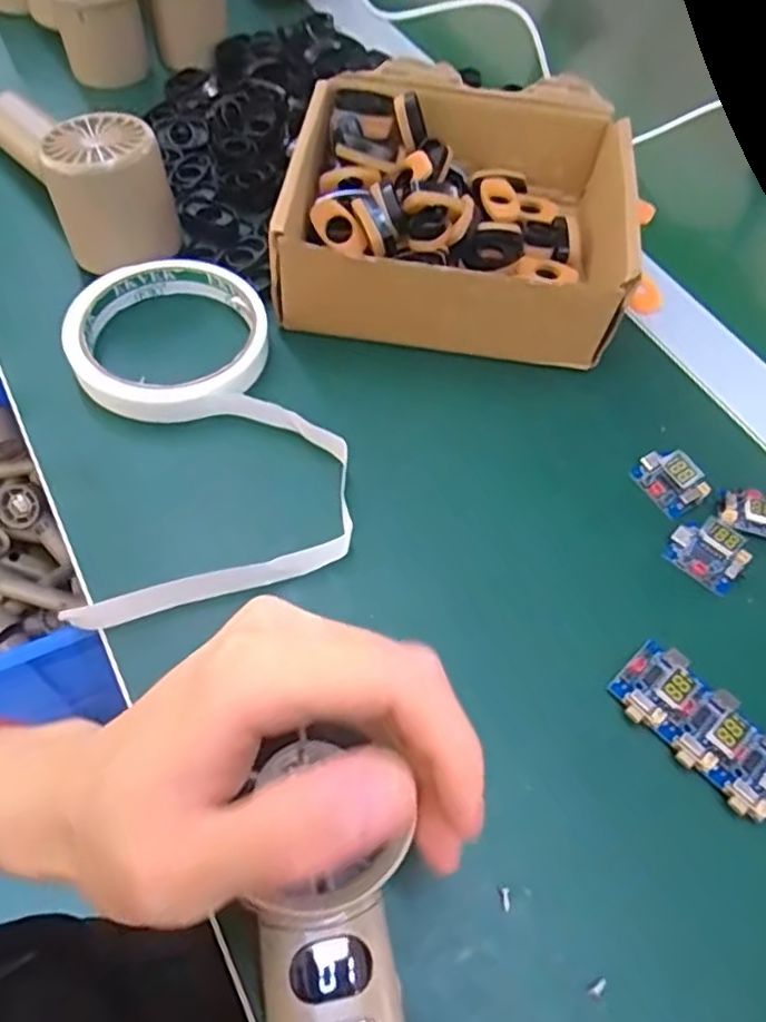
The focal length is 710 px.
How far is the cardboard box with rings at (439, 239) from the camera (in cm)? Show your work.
Endpoints: (267, 232), (641, 232)
Physical size ≈ 19.4 cm
Apparent size = 641 - 267 = 374 px
Depth = focal length · physical size / apparent size = 710 · 19.4 / 374 = 36.8 cm
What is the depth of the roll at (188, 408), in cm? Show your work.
Endpoints: (197, 260), (197, 604)
Physical size ≈ 15.2 cm
Apparent size = 604 - 260 = 344 px
Depth = focal length · physical size / apparent size = 710 · 15.2 / 344 = 31.4 cm
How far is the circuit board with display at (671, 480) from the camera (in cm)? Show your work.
Endpoints: (647, 453), (695, 506)
Physical size ≈ 3.2 cm
Apparent size = √((695 - 647)² + (506 - 453)²) = 72 px
Depth = focal length · physical size / apparent size = 710 · 3.2 / 72 = 31.6 cm
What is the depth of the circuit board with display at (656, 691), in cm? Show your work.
Endpoints: (626, 662), (689, 716)
Physical size ≈ 3.1 cm
Apparent size = √((689 - 626)² + (716 - 662)²) = 83 px
Depth = focal length · physical size / apparent size = 710 · 3.1 / 83 = 26.5 cm
